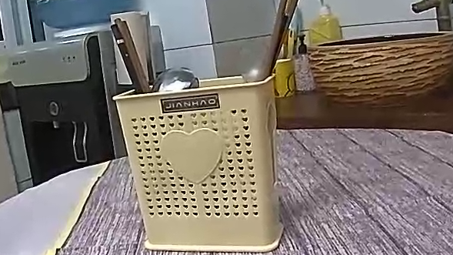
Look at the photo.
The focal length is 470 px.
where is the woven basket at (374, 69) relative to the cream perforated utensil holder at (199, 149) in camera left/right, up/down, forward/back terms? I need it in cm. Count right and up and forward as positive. [+41.8, +15.5, +50.3]
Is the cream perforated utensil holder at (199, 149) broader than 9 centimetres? yes
